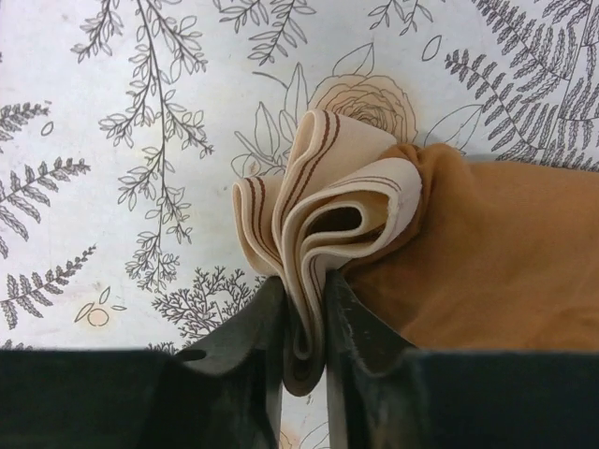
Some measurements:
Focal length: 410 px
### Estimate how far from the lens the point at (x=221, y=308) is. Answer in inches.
6.1 inches.

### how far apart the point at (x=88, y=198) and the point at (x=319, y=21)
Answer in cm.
9.5 centimeters.

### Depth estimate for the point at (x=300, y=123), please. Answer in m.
0.125 meters.

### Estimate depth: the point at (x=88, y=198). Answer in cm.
13.5 centimeters.

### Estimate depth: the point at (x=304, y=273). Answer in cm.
11.8 centimeters.

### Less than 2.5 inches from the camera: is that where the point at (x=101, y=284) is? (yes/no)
No.

